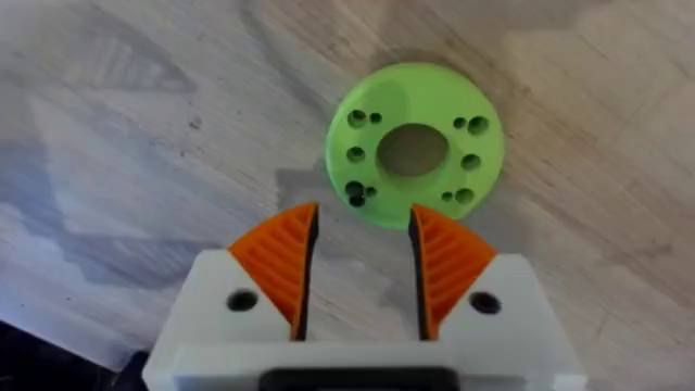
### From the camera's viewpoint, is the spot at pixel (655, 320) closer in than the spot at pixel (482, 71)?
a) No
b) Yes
a

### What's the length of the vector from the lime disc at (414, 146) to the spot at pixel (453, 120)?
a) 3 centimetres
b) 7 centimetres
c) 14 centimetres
a

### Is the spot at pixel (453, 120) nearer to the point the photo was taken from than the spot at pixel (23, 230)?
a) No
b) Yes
b

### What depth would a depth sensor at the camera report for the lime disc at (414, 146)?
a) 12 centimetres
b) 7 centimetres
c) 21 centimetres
c

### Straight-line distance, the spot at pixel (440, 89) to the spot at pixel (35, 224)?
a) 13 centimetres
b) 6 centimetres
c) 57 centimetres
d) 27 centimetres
d

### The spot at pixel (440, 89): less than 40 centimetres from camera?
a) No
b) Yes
b

